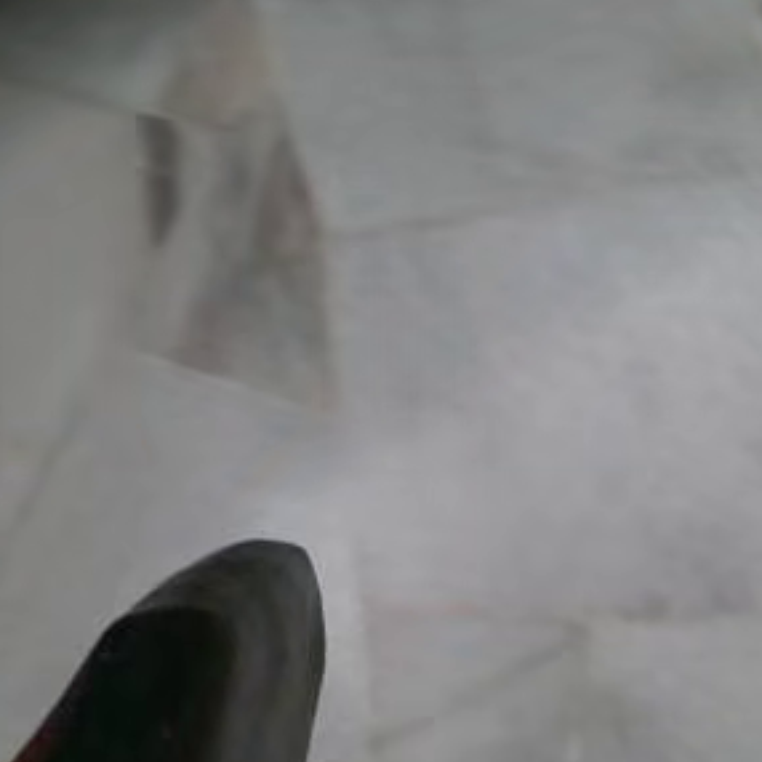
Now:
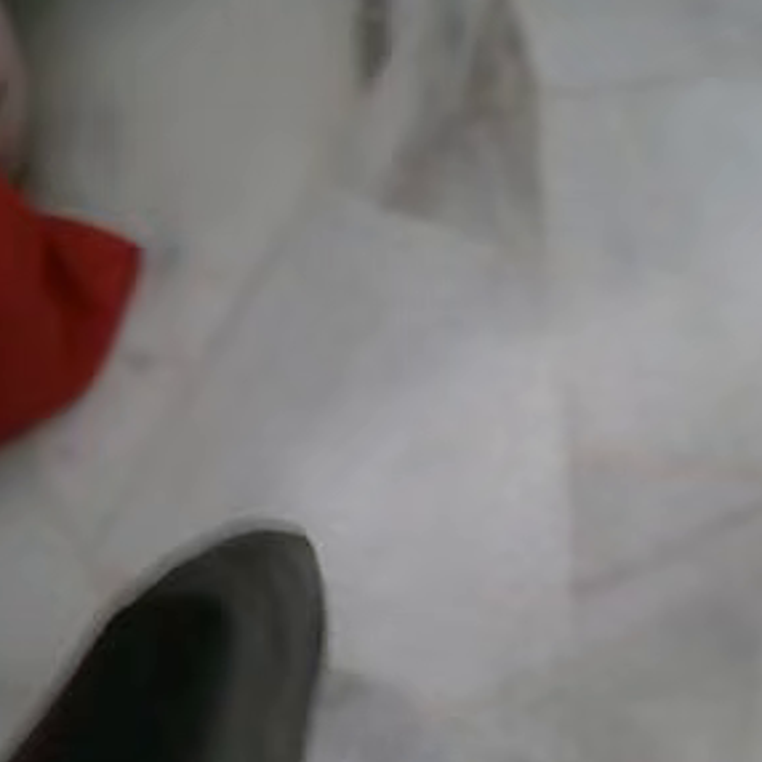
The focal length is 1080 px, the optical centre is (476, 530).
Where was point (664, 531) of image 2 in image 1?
[458, 681]
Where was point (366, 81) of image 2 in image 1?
[157, 238]
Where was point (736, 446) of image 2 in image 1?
[526, 590]
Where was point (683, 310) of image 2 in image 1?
[470, 454]
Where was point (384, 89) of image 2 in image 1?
[175, 245]
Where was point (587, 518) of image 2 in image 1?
[383, 671]
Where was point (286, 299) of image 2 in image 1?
[88, 463]
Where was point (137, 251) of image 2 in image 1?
out of view
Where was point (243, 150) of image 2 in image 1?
[46, 312]
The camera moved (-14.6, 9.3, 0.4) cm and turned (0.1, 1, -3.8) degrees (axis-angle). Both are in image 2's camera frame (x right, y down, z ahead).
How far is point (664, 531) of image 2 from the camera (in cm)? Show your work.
Same point in image 1: (458, 681)
Lens distortion: small
Corrected for the turn = (458, 681) rotated by (-0.1, -1, 3.8) degrees = (429, 681)
Disparity in x = 429 - 664 = -235 px
Pixels from centre = 429 - 476 = -47 px
Depth = (focal length × move right - pixels from centre × move ahead) / disparity = (1080 × (-14.6) - (-47) × 0.4) / (-235) = (-15768 - (-18.8)) / (-235) = -15749.2 / (-235) = 67.0 cm
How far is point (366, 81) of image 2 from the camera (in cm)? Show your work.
Same point in image 1: (157, 238)
Lens distortion: small
Corrected for the turn = (157, 238) rotated by (-0.1, -1, 3.8) degrees = (157, 217)
Disparity in x = 157 - 366 = -209 px
Pixels from centre = 157 - 476 = -319 px
Depth = (focal length × move right - pixels from centre × move ahead) / disparity = (1080 × (-14.6) - (-319) × 0.4) / (-209) = (-15768 - (-127.6)) / (-209) = -15640.4 / (-209) = 74.8 cm
